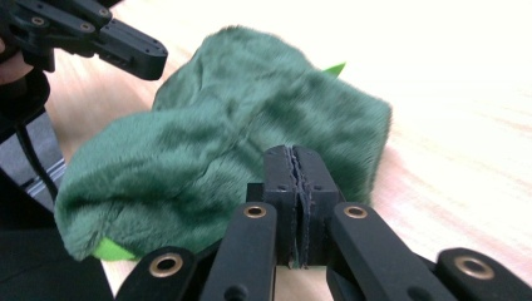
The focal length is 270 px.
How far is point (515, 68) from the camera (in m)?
0.178
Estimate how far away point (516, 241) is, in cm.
12.6
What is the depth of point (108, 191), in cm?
9.9
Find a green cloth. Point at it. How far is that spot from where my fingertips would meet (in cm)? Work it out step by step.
Where the fingertips would meet: pixel (287, 166), depth ≈ 11.2 cm
Green cloth: pixel (159, 173), depth ≈ 9.6 cm
Forward = object depth - fingertip depth = 9.6 - 11.2 = -1.6 cm
Right of the fingertips ≈ -4.6 cm
Down from the fingertips ≈ 0.2 cm
Total distance = √(forward² + right² + down²) = √((-1.6)² + (-4.6)² + 0.2²) = 4.9 cm
